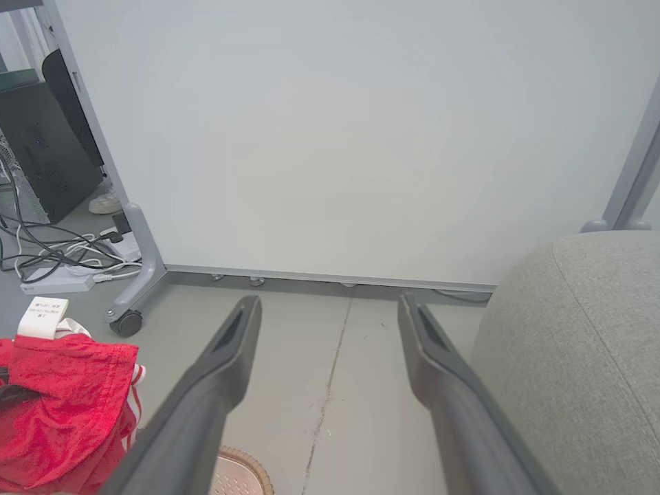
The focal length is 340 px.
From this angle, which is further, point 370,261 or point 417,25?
point 370,261

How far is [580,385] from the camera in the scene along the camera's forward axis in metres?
0.246

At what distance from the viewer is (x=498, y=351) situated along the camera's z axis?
382 mm

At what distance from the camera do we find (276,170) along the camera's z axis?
0.651m

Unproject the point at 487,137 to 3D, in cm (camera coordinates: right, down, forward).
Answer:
(25.9, -18.3, 56.8)

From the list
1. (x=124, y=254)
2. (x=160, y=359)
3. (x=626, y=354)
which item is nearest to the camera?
(x=626, y=354)

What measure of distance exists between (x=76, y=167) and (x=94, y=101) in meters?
0.989

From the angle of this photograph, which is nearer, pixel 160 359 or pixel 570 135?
pixel 570 135

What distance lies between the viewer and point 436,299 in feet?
2.597

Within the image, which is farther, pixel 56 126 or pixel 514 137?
pixel 56 126

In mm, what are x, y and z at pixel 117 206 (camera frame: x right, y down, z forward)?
(-852, -163, 1335)

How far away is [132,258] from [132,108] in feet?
1.721

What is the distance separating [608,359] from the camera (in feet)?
0.790

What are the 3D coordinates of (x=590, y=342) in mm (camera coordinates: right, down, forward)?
(197, 72, 259)

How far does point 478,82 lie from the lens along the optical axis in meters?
0.525

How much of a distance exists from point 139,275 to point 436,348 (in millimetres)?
838

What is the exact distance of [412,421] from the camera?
54.2 centimetres

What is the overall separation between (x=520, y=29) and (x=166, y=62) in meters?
0.557

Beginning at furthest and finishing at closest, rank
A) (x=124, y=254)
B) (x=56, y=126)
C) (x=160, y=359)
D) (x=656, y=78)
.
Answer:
(x=56, y=126)
(x=124, y=254)
(x=160, y=359)
(x=656, y=78)

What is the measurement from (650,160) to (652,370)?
1.663 ft

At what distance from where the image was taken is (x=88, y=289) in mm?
885

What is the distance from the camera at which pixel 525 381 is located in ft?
1.018

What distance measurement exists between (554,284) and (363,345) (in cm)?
41.6
